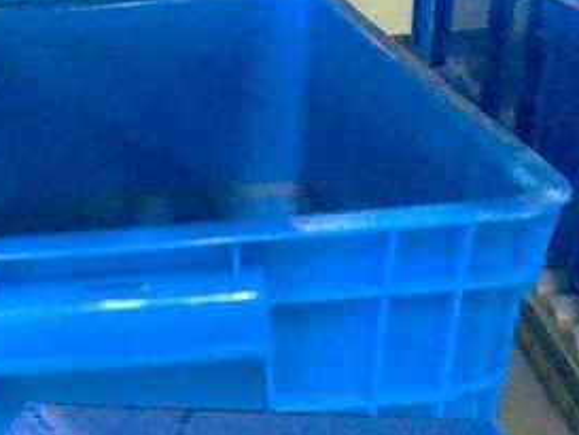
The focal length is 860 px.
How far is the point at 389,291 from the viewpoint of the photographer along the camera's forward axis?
0.300 metres

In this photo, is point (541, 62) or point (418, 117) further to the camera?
point (541, 62)

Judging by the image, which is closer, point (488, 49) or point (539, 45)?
point (539, 45)

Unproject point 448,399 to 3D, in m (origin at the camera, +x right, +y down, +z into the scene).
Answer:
(0.059, 0.069, 0.329)

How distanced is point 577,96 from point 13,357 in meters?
0.450

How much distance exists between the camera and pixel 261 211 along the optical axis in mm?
687

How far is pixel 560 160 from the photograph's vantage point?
0.632 meters

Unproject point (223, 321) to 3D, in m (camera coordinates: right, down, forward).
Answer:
(-0.022, 0.034, 0.280)

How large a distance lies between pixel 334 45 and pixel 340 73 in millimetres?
23

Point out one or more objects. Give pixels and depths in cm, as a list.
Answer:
- open blue crate (121, 296): 27.4 cm

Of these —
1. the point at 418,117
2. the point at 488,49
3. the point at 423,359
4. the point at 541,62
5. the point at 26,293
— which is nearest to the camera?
the point at 26,293

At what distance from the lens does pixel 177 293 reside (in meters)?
0.277

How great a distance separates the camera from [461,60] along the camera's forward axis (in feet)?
3.001

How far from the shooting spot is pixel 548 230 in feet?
1.015

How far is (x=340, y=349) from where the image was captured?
1.010 feet

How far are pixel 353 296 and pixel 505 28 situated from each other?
1.723 feet

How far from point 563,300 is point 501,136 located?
255 millimetres

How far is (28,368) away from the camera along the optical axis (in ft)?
0.901
